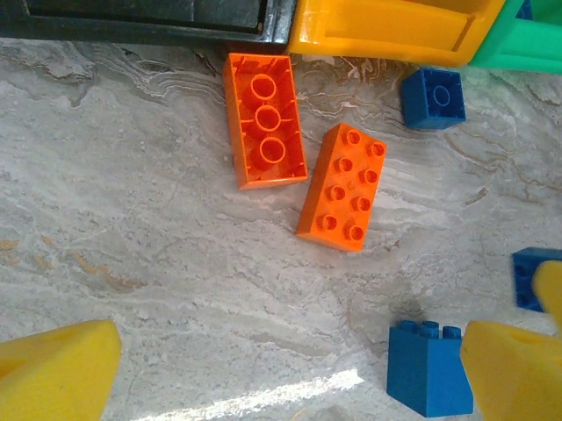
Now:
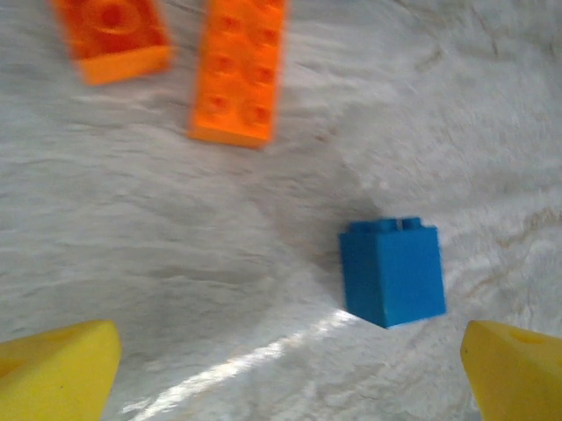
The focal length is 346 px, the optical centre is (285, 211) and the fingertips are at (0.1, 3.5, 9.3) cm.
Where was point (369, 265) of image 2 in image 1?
[416, 361]
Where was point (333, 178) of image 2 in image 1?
[392, 281]
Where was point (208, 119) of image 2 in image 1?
[319, 230]
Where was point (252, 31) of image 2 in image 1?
[362, 172]
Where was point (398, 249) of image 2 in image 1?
[442, 352]
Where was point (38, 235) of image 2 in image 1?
[180, 294]
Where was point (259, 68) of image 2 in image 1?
[362, 200]
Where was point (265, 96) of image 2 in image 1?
[363, 219]
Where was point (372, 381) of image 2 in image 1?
out of view
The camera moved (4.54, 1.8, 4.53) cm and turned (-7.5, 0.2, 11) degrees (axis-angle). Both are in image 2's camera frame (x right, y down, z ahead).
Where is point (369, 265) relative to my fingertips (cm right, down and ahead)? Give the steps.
In image 1: (416, 361)
Lens distortion: small
Corrected for the turn = (416, 361) rotated by (7.5, -0.2, -11) degrees = (430, 284)
Parallax in x = 430 - 369 = 61 px
Pixels from centre = 430 - 285 = 145 px
Depth = (focal length · move right - pixels from centre · move ahead) / parallax = (346 · 4.54 - 145 · 4.53) / 61 = (1570.84 - 656.85) / 61 = 913.99 / 61 = 15.0 cm
Right of the camera = (x - centre x) · depth / focal length = (369 - 285) · 15.0 / 346 = 3.6 cm
Down from the camera = (y - centre y) · depth / focal length = (265 - 211) · 15.0 / 346 = 2.3 cm
From the fingertips = (right, down, depth) - fingertips = (3.6, 2.3, 15.0) - (0.1, 3.5, 9.3) = (3.5, -1.2, 5.7) cm
Between the fingers? no
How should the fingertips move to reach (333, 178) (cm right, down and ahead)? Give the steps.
In image 1: (392, 281)
Lens distortion: small
Corrected for the turn = (392, 281) rotated by (7.5, -0.2, -11) degrees = (396, 214)
Parallax in x = 396 - 333 = 63 px
Pixels from centre = 396 - 285 = 111 px
Depth = (focal length · move right - pixels from centre · move ahead) / parallax = (346 · 4.54 - 111 · 4.53) / 63 = (1570.84 - 502.83) / 63 = 1068.01 / 63 = 17.0 cm
Right of the camera = (x - centre x) · depth / focal length = (333 - 285) · 17.0 / 346 = 2.4 cm
Down from the camera = (y - centre y) · depth / focal length = (178 - 211) · 17.0 / 346 = -1.6 cm
From the fingertips = (right, down, depth) - fingertips = (2.4, -1.6, 17.0) - (0.1, 3.5, 9.3) = (2.3, -5.1, 7.7) cm
Between the fingers? no
